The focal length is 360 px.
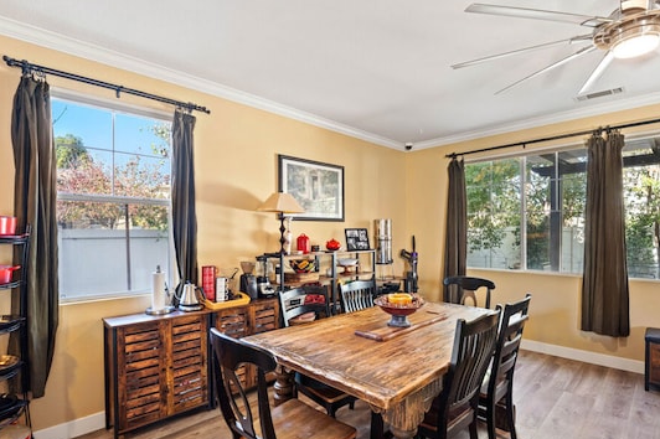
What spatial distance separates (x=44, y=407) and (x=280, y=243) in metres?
2.14

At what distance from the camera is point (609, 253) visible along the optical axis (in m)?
3.62

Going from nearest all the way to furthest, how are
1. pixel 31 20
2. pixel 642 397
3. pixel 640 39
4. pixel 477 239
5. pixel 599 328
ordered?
1. pixel 640 39
2. pixel 31 20
3. pixel 642 397
4. pixel 599 328
5. pixel 477 239

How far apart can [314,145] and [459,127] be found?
190 cm

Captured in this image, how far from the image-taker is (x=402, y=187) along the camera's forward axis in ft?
18.1

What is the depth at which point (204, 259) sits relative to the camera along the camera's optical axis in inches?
127

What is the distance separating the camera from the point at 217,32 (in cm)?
250

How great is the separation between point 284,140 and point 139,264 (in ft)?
6.27

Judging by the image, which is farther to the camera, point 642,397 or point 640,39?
point 642,397

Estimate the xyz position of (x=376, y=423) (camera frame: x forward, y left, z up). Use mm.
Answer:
(2035, -272, -1190)

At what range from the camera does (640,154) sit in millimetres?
3669

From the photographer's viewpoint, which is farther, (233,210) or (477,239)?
(477,239)

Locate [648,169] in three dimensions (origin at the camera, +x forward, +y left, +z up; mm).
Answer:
(3621, -3232, 504)

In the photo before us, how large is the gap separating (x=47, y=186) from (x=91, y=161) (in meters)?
0.42

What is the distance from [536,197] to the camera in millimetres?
4326

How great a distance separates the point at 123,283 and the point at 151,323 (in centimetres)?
55

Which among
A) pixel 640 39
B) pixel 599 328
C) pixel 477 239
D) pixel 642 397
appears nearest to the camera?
pixel 640 39

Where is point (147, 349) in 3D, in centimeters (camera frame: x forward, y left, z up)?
(251, 129, -92)

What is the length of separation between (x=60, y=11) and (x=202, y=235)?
178cm

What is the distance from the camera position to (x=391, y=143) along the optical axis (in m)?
5.31

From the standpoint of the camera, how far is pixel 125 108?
292 cm

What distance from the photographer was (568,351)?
12.9 feet

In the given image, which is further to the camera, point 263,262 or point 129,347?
point 263,262
